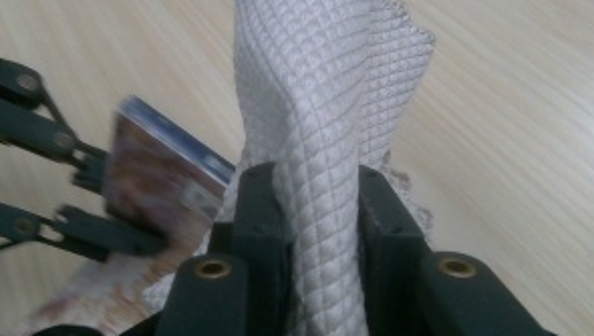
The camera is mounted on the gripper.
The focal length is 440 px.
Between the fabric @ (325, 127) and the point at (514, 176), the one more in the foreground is the fabric @ (325, 127).
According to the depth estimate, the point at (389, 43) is 13.0 centimetres from the camera.
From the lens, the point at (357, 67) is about 9.2 centimetres away.
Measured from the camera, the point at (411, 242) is 7.5 centimetres away.
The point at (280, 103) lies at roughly 8.7 centimetres from the camera.
